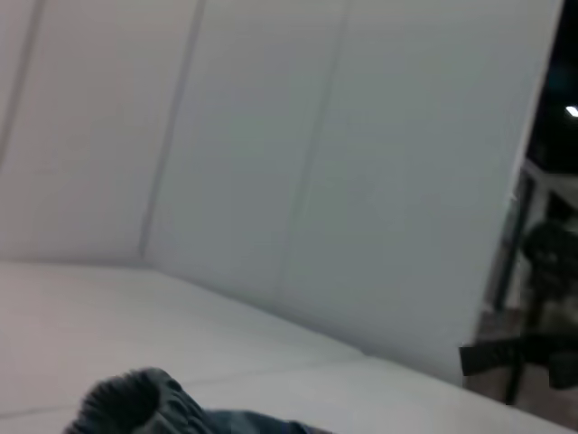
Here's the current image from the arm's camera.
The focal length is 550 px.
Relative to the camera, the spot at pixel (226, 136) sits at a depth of 123.1 cm.
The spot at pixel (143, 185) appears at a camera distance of 126.7 cm.
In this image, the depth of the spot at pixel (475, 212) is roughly 90.2 cm.
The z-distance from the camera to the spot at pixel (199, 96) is 129.5 cm.
